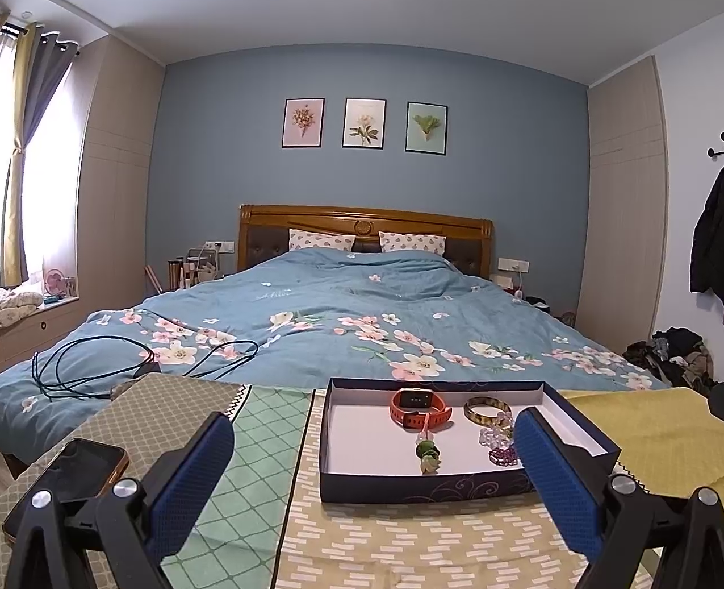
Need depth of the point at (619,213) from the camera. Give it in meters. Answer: 1.952 m
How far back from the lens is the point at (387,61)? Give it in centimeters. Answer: 225.5 cm
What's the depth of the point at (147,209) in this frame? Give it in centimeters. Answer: 250.8 cm
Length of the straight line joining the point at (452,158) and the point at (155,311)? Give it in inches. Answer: 85.0 in
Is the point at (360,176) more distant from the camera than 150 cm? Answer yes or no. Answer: yes
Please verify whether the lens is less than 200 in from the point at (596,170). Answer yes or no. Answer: yes
